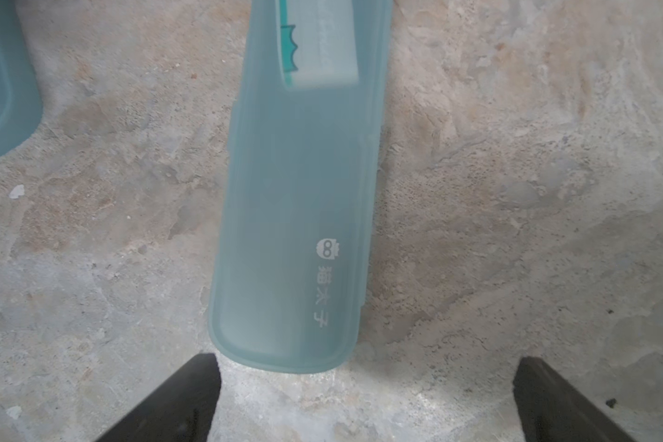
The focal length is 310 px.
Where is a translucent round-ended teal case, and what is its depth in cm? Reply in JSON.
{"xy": [306, 118], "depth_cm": 16.6}
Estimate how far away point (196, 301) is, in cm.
17.0
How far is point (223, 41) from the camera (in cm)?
18.7
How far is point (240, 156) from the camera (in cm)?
16.9
